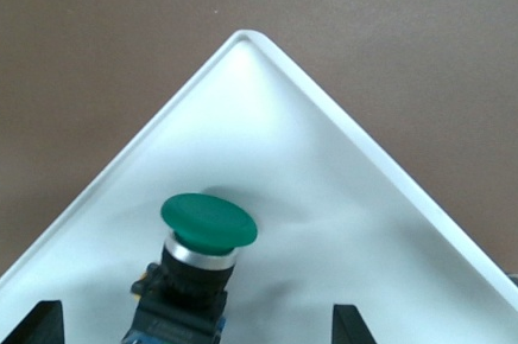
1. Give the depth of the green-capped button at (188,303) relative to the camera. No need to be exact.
195 millimetres
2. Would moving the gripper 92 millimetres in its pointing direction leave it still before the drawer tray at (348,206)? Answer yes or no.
no
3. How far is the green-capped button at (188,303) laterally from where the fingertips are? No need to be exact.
left 8 millimetres
